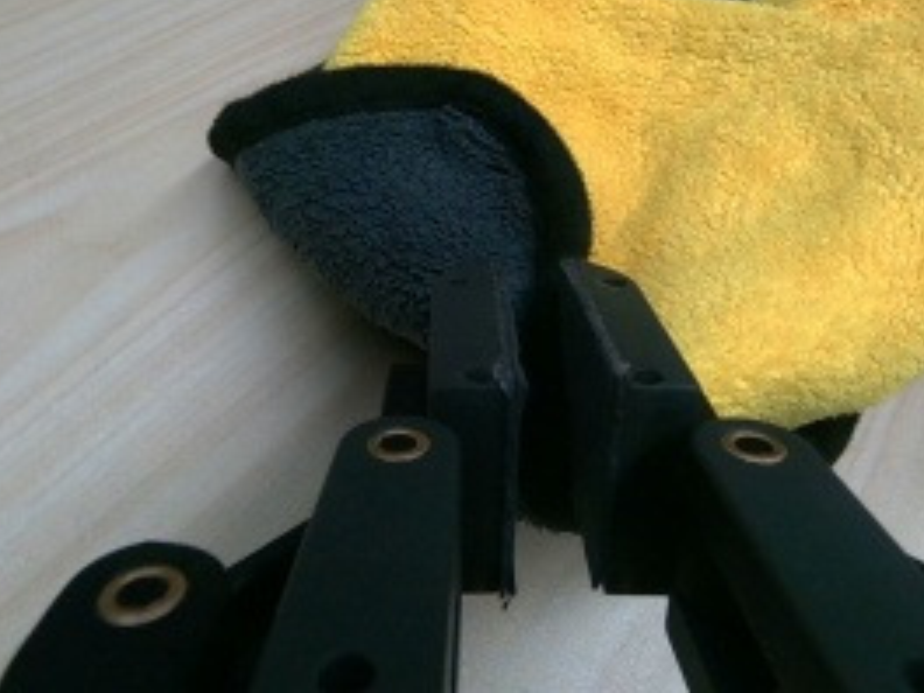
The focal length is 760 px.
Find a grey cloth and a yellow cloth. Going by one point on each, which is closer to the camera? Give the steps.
Grey cloth: at (393, 187), depth ≈ 14.4 cm
Yellow cloth: at (820, 127), depth ≈ 16.6 cm
Comparison: 14.4 < 16.6
Closer to the camera: grey cloth
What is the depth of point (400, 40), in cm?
18.1
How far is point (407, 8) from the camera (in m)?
0.185
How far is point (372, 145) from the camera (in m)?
0.154
